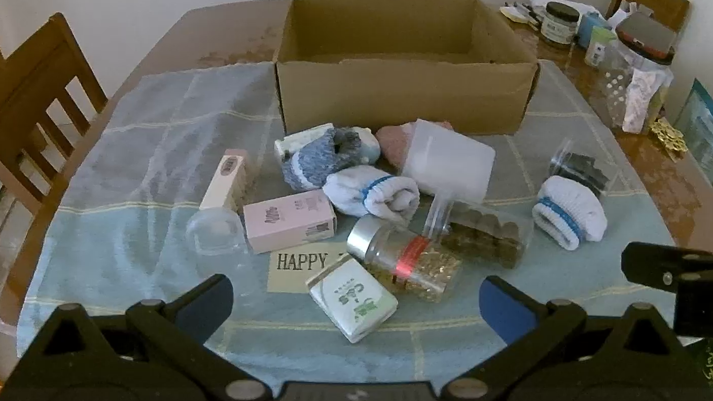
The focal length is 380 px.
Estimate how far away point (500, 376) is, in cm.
6.2
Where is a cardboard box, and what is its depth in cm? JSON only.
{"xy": [345, 78], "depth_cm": 37.0}
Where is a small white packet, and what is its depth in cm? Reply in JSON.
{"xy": [345, 291], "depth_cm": 28.7}
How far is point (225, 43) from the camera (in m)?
0.64
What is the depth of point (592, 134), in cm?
45.0
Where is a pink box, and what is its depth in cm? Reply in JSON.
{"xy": [294, 220], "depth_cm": 32.7}
